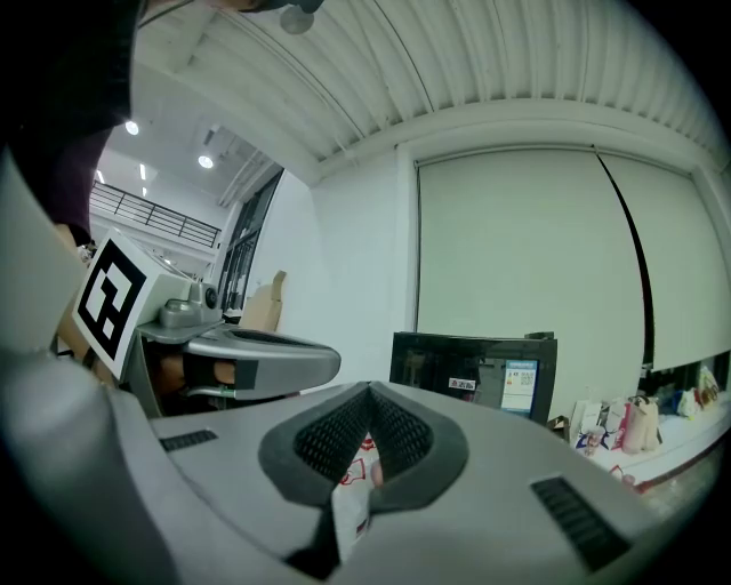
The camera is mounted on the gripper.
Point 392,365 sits 0.445 m from the camera.
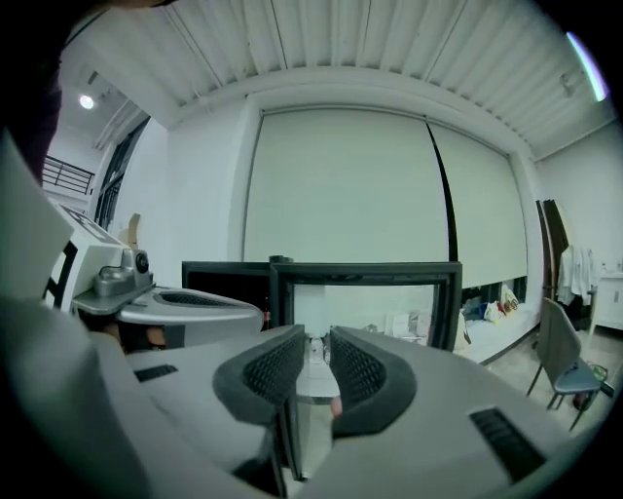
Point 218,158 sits 0.960 m from the camera.
